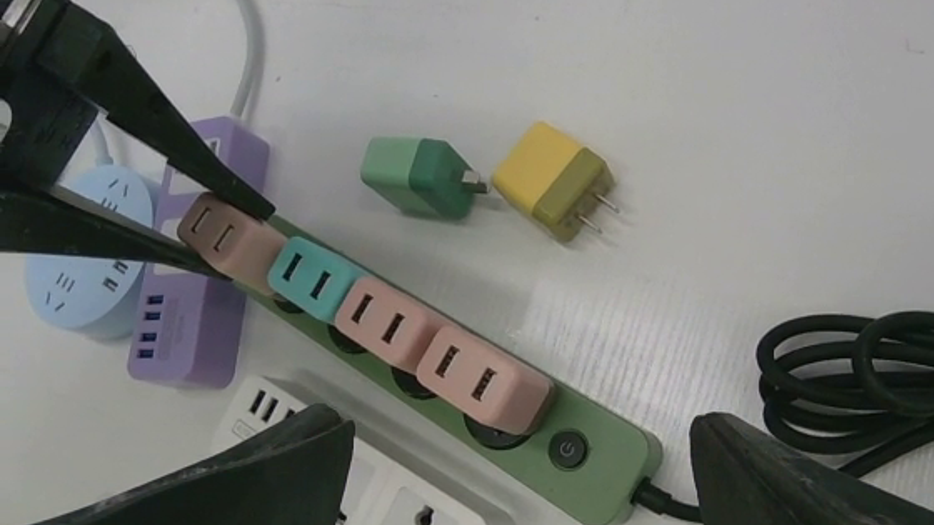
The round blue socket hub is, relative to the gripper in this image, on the left.
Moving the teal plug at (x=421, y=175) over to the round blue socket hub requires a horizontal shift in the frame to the left.
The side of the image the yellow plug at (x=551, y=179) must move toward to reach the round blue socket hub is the left.
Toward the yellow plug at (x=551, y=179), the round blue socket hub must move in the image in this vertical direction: up.
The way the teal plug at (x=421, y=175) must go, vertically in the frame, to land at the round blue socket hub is down.
